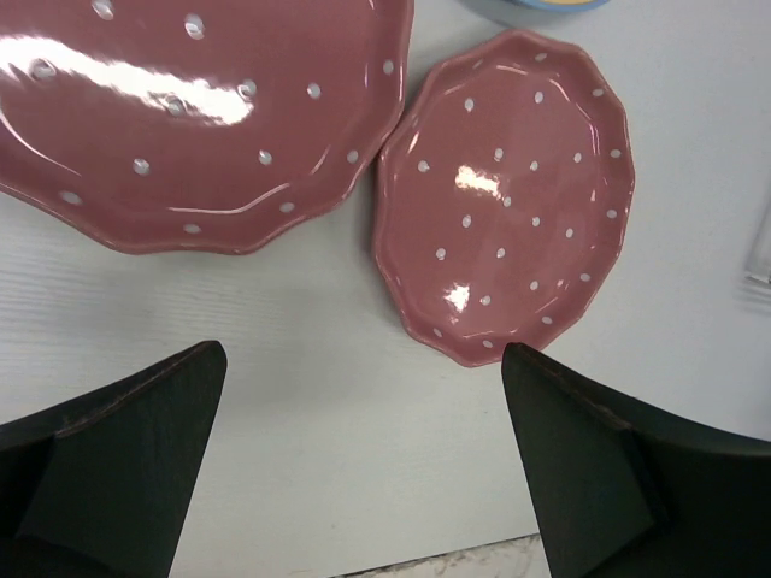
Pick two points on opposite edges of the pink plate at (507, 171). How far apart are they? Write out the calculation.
True size: about 19.0 cm
Edge pixels: (417, 338), (588, 59)
Size in pixels = sqrt((588 - 417)^2 + (338 - 59)^2) = 327 px
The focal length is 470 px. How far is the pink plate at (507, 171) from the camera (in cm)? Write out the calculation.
Distance = focal length * true size / size in pixels = 470 * 19.0 / 327 = 27.3 cm
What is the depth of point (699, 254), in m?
0.408
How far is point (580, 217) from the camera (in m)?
0.319
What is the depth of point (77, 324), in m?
0.209
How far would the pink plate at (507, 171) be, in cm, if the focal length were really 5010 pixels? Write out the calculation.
Distance = focal length * true size / size in pixels = 5010 * 19.0 / 327 = 291.1 cm
